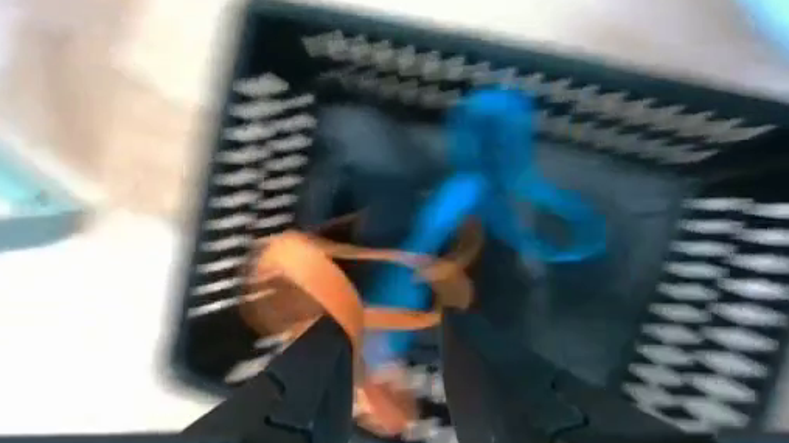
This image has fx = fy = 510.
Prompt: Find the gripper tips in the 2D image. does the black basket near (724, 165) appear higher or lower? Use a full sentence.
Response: The black basket near (724, 165) is higher in the 2D image.

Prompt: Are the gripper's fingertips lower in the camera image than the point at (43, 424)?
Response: No.

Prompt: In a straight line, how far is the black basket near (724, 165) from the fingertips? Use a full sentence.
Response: The straight-line distance between the gripper tips and the black basket is 11 centimeters.

